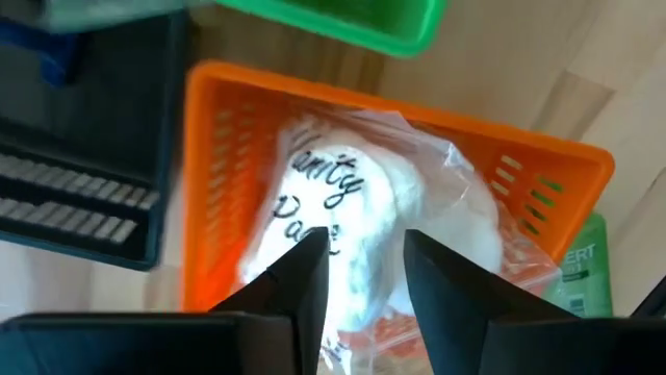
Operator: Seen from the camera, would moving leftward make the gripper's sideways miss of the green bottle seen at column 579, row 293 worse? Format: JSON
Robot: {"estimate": "yes"}
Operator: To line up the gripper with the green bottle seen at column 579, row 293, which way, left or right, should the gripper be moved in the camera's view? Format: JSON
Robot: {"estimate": "right"}
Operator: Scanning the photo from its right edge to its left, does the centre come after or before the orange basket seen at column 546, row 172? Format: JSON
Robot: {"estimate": "after"}
